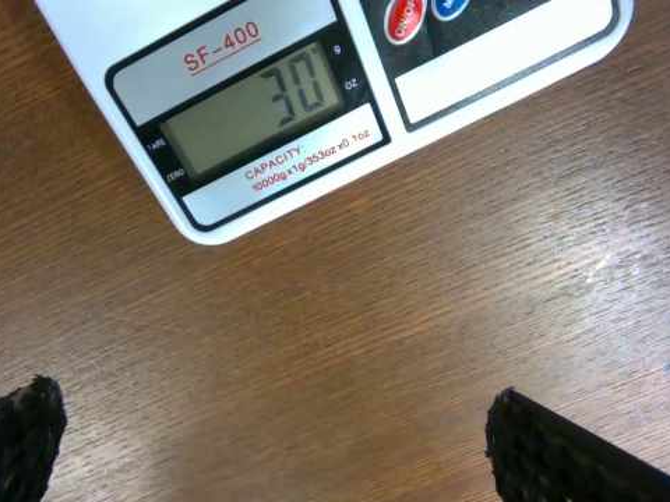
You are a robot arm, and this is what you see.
Q1. does the gripper's pointing line pass within 37 millimetres of the scale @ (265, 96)
Return a boolean.
A1. false

Q2. Can you tell how far the scale is from the camera?
A2. 133 millimetres

